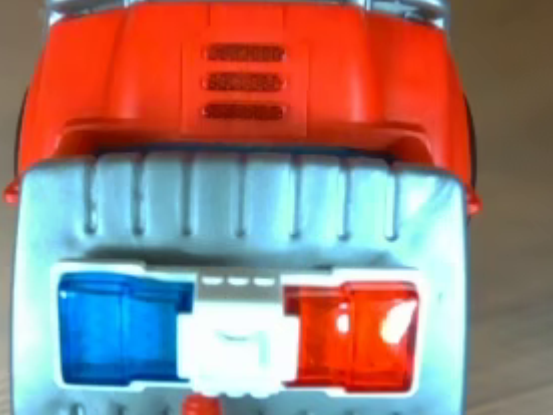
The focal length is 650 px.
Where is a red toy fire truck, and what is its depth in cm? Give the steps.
Position in the image: (239, 187)
Edges: (15, 299), (465, 299)
Apparent span = 465 − 15 = 450 px
Actual span ≈ 4.4 cm
Distance from the camera = focal length × actual span ÷ apparent span = 650 × 4.4 ÷ 450 = 6.4 cm
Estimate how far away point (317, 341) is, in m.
0.062
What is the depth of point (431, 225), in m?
0.063
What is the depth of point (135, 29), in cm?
6.8
